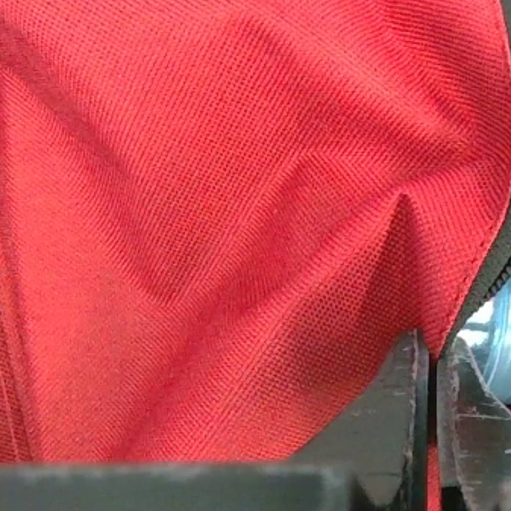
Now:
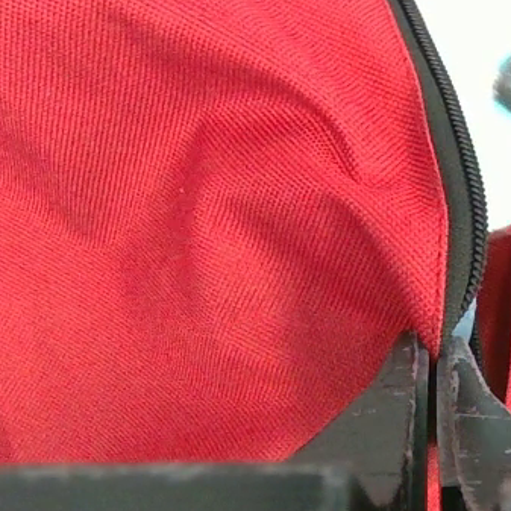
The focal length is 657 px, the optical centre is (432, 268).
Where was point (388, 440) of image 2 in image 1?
on the gripper
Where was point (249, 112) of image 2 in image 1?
[362, 135]
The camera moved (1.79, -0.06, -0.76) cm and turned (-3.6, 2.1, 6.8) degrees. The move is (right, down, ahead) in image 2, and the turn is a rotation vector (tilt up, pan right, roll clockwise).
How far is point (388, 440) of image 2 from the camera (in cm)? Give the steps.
Match in image 1: it moves with the camera, so can't triangulate
Estimated depth ≈ 8.6 cm
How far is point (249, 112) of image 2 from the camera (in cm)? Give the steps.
Match in image 1: (362, 135)
Lens distortion: small
Corrected for the turn = (362, 135) rotated by (3.6, -2.1, -6.8) degrees = (318, 102)
Disparity in x = 318 - 249 = 69 px
Pixels from centre = 318 - 432 = -114 px
Depth = (focal length * move right - pixels from centre * move ahead) / disparity = (657 * 1.79 - (-114) * (-0.76)) / 69 = (1176.03 - 86.64) / 69 = 1089.39 / 69 = 15.8 cm
